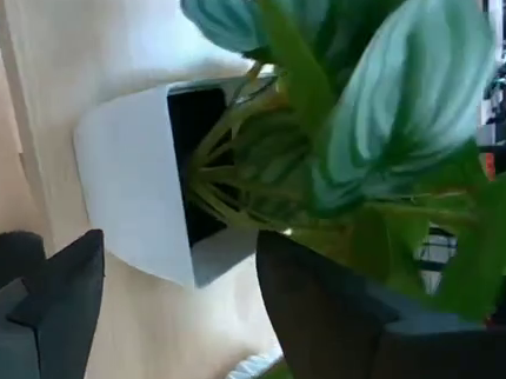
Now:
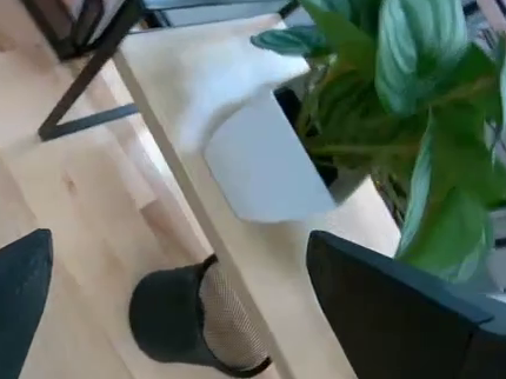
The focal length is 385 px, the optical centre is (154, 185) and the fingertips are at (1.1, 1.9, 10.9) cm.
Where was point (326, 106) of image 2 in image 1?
[250, 135]
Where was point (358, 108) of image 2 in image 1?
[291, 153]
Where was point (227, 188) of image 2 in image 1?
[88, 187]
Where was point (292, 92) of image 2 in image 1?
[220, 92]
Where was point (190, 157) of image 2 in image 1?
[52, 129]
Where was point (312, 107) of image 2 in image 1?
[233, 126]
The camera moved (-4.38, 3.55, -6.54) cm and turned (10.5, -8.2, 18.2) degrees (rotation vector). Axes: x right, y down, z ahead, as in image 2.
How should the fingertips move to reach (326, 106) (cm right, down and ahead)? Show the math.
Same point in image 1: (250, 135)
Lens distortion: small
Without the rotation = (250, 135) rotated by (-10.5, 8.2, -18.2) degrees = (298, 167)
Shift in y = 167 - 106 = 61 px
Pixels from centre = 167 - 185 = -18 px
Depth = (focal length × move down - pixels from centre × move ahead) / shift = (385 × 3.55 - (-18) × (-6.54)) / 61 = (1366.75 - 117.72) / 61 = 1249.03 / 61 = 20.5 cm
Right of the camera = (x - centre x) × depth / focal length = (326 - 154) × 20.5 / 385 = 9.2 cm
Down from the camera = (y - centre y) × depth / focal length = (106 - 185) × 20.5 / 385 = -4.2 cm
From the fingertips = (right, down, depth) - fingertips = (9.2, -4.2, 20.5) - (1.1, 1.9, 10.9) = (8.1, -6.1, 9.6) cm
Between the fingers? no
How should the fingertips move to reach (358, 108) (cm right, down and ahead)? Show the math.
Same point in image 1: (291, 153)
Lens distortion: small
Without the rotation = (291, 153) rotated by (-10.5, 8.2, -18.2) degrees = (348, 170)
Shift in y = 170 - 108 = 62 px
Pixels from centre = 170 - 185 = -15 px
Depth = (focal length × move down - pixels from centre × move ahead) / shift = (385 × 3.55 - (-15) × (-6.54)) / 62 = (1366.75 - 98.1) / 62 = 1268.65 / 62 = 20.5 cm
Right of the camera = (x - centre x) × depth / focal length = (358 - 154) × 20.5 / 385 = 10.9 cm
Down from the camera = (y - centre y) × depth / focal length = (108 - 185) × 20.5 / 385 = -4.1 cm
From the fingertips = (right, down, depth) - fingertips = (10.9, -4.1, 20.5) - (1.1, 1.9, 10.9) = (9.8, -6.0, 9.6) cm
Between the fingers? no
